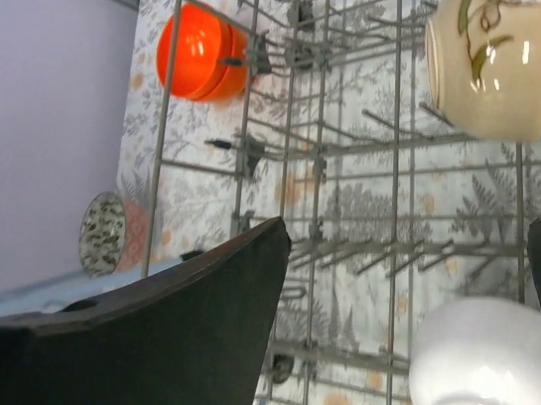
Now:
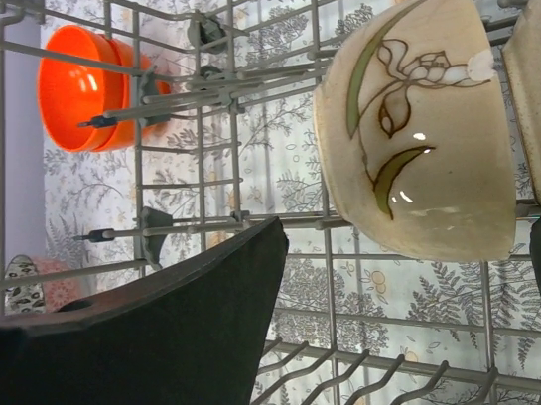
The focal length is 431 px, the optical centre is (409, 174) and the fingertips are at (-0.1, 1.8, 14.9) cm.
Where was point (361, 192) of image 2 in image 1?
[462, 68]
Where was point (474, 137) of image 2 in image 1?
[537, 31]
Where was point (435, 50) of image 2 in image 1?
out of view
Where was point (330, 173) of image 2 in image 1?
[440, 61]
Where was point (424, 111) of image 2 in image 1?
[508, 17]
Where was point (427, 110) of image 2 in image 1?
[510, 16]
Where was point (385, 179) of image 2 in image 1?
[480, 58]
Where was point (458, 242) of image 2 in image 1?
[519, 108]
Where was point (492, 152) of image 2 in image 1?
out of view
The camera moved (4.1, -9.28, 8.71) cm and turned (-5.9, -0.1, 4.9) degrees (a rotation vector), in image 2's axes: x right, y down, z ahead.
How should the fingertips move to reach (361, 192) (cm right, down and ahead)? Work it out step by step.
In image 1: (462, 68)
Lens distortion: small
Corrected for the turn = (462, 68) rotated by (5.9, 0.1, -4.9) degrees = (453, 15)
Parallax in y = 15 - 192 = -177 px
Pixels from centre = 15 - 174 = -159 px
Depth = (focal length * move down - pixels from centre * move ahead) / parallax = (431 * (-9.28) - (-159) * 8.71) / (-177) = (-3999.68 - (-1384.89)) / (-177) = -2614.79 / (-177) = 14.8 cm
Right of the camera = (x - centre x) * depth / focal length = (361 - 409) * 14.8 / 431 = -1.6 cm
Down from the camera = (y - centre y) * depth / focal length = (192 - 174) * 14.8 / 431 = 0.6 cm
Offset = (right, down, depth) - fingertips = (-1.6, 0.6, 14.8) - (-0.1, 1.8, 14.9) = (-1.5, -1.2, -0.1) cm
If I closed now, would that point be between the fingertips? maybe
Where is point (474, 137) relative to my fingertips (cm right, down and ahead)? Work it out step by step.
In image 1: (537, 31)
Lens distortion: small
Corrected for the turn = (537, 31) rotated by (5.9, 0.1, -4.9) degrees = (528, -31)
Parallax in y = -31 - 137 = -168 px
Pixels from centre = -31 - 174 = -205 px
Depth = (focal length * move down - pixels from centre * move ahead) / parallax = (431 * (-9.28) - (-205) * 8.71) / (-168) = (-3999.68 - (-1785.55)) / (-168) = -2214.13 / (-168) = 13.2 cm
Right of the camera = (x - centre x) * depth / focal length = (474 - 409) * 13.2 / 431 = 2.0 cm
Down from the camera = (y - centre y) * depth / focal length = (137 - 174) * 13.2 / 431 = -1.1 cm
Offset = (right, down, depth) - fingertips = (2.0, -1.1, 13.2) - (-0.1, 1.8, 14.9) = (2.1, -2.9, -1.7) cm
If I closed now, would that point be between the fingertips? no
